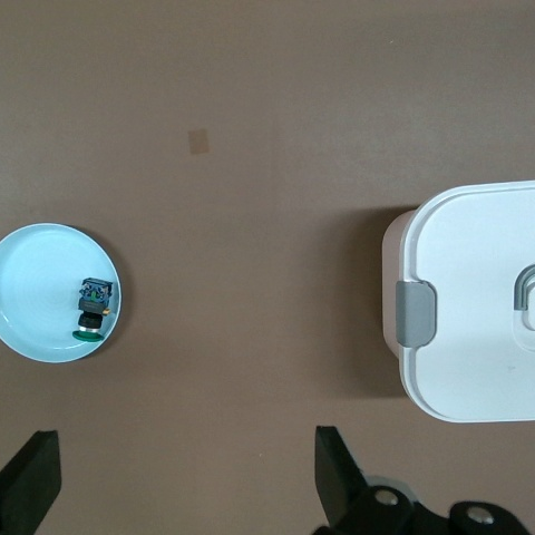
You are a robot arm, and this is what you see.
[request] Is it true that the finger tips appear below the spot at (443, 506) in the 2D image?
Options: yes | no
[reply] no
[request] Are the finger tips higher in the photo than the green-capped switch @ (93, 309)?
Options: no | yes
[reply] no
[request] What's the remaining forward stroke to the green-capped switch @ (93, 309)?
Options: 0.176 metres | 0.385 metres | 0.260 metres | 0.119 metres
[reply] 0.385 metres
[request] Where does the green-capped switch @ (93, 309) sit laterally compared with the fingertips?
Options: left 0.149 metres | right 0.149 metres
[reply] left 0.149 metres
